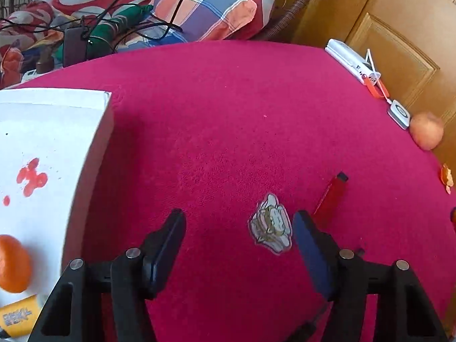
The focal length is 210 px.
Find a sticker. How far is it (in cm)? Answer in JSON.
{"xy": [270, 226], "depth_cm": 13.8}
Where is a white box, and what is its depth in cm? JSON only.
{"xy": [63, 128], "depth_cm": 14.1}
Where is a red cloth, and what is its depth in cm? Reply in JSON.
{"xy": [217, 125], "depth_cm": 19.6}
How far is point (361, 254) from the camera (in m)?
0.15
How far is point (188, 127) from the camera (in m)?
0.18
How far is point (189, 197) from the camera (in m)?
0.15
